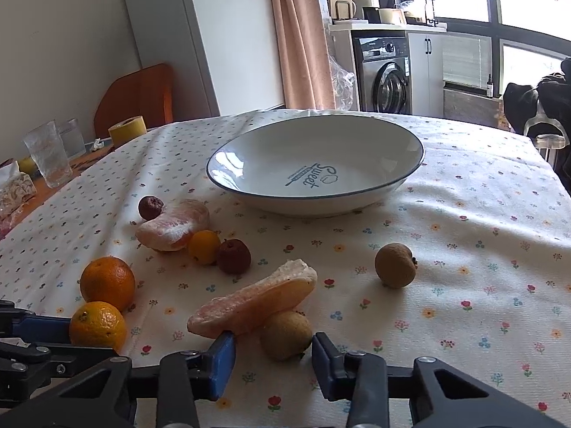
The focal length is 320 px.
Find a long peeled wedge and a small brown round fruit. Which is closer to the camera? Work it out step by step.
Long peeled wedge: pixel (240, 312), depth ≈ 16.4 cm
Small brown round fruit: pixel (394, 261), depth ≈ 18.5 cm
Depths: 16.4 < 18.5
Answer: long peeled wedge
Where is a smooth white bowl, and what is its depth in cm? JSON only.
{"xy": [320, 164], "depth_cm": 33.4}
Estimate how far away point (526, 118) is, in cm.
76.2
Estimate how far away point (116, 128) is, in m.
0.580
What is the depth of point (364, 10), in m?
1.564
